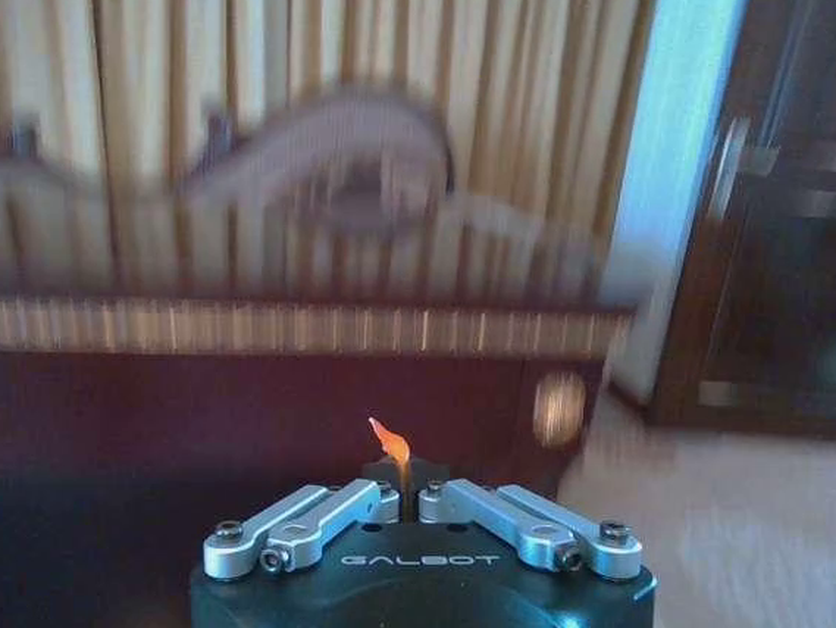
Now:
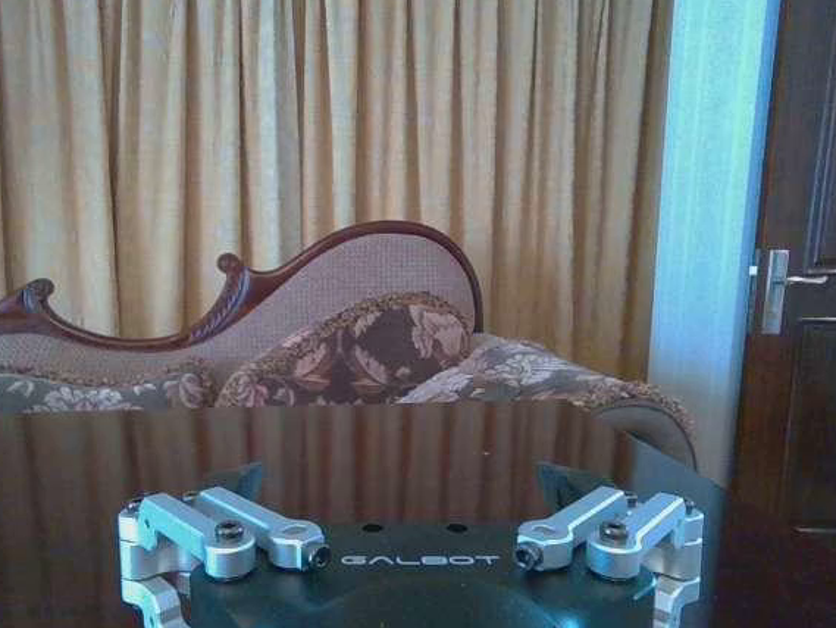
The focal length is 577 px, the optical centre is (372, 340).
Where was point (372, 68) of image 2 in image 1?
out of view
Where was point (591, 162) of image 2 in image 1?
[583, 39]
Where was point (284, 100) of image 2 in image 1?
out of view
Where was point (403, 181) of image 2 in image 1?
[391, 46]
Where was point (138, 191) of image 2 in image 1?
[123, 37]
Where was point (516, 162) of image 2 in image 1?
[507, 33]
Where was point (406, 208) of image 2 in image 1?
[393, 73]
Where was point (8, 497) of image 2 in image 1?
[6, 217]
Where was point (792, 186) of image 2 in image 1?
[759, 68]
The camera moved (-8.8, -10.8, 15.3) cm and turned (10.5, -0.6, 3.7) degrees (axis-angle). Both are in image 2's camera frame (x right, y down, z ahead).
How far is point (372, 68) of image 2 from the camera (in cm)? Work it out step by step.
In image 1: out of view, so can't triangulate
Estimated depth ≈ 228.1 cm
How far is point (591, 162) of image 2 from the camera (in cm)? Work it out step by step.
In image 1: (583, 39)
Lens distortion: small
With the camera's turn undone = (583, 39) rotated by (-10.5, 0.6, -3.7) degrees = (559, 150)
Parallax in x = 559 − 591 = -32 px
Pixels from centre = 559 − 372 = 187 px
Depth = (focal length × move right − pixels from centre × move ahead) / parallax = (577 × (-8.8) − 187 × 15.3) / (-32) = (-5077.6 − 2861.1) / (-32) = -7938.7 / (-32) = 248.1 cm
